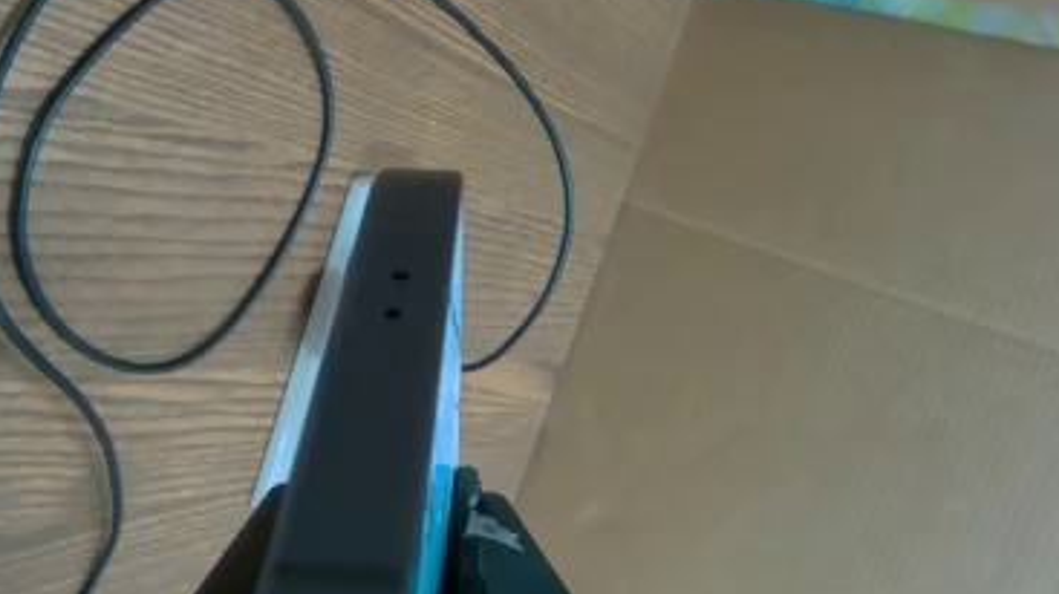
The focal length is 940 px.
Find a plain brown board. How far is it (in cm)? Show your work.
Pixel: (1020, 183)
Endpoints: (924, 304), (1011, 44)
Apparent size = sqrt((1011 - 924)**2 + (304 - 44)**2) = 274 px
True size ~ 21.1 cm
Depth = focal length * true size / apparent size = 940 * 21.1 / 274 = 72.4 cm
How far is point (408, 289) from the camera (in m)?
0.096
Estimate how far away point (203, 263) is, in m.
0.452
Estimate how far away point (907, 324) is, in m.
0.731
